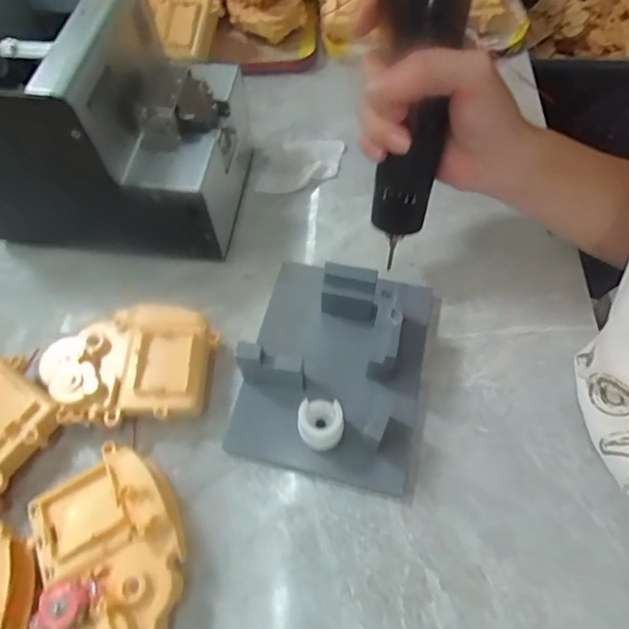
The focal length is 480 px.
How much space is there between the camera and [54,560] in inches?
9.76

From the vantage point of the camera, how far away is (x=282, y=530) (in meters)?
0.28

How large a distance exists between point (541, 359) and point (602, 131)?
1.421 ft

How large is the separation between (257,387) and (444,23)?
225mm

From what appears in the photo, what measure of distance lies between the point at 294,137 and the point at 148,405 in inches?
10.24

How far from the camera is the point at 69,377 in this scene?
0.28 metres

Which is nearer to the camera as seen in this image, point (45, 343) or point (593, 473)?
point (593, 473)

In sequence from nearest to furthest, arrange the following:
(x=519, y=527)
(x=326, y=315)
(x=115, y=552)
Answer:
(x=115, y=552), (x=519, y=527), (x=326, y=315)

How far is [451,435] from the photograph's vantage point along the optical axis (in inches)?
11.82

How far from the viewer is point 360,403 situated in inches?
11.83

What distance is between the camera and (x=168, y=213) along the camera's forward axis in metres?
0.31

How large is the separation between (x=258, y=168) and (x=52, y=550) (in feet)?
0.99

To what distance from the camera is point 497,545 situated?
0.894ft

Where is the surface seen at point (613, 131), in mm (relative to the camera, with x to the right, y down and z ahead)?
(377, -231, 612)

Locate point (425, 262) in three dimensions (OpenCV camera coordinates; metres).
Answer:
(0.082, -0.038, 0.358)

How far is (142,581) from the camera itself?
0.785 ft

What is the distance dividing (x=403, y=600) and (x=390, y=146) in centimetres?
24.1

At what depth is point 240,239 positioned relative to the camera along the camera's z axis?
0.37m

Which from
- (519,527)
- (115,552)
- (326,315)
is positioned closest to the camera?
(115,552)

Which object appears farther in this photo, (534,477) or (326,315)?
(326,315)

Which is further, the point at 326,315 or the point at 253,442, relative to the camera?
the point at 326,315

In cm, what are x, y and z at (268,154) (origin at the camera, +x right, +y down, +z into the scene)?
(-4.0, -13.8, 40.9)

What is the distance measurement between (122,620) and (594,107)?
669mm
